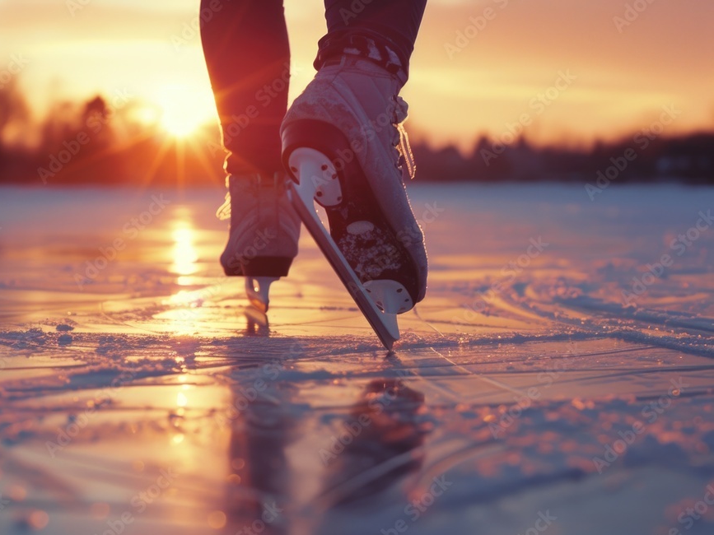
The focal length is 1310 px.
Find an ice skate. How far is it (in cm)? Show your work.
Position in the image: (358, 187)
Edges: (331, 63), (390, 347)
Apparent span = √((390 - 331)² + (347 - 63)²) = 290 px
True span ≈ 29.7 cm
Depth = focal length × true span / apparent span = 1310 × 29.7 / 290 = 134.2 cm
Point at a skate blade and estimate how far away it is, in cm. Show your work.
Position in the image: (362, 294)
Edges: (291, 152), (395, 340)
Apparent span = √((395 - 291)² + (340 - 152)²) = 215 px
True span ≈ 21.5 cm
Depth = focal length × true span / apparent span = 1310 × 21.5 / 215 = 131.0 cm
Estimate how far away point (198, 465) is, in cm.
97.9
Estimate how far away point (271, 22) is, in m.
1.563
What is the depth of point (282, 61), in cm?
157.8
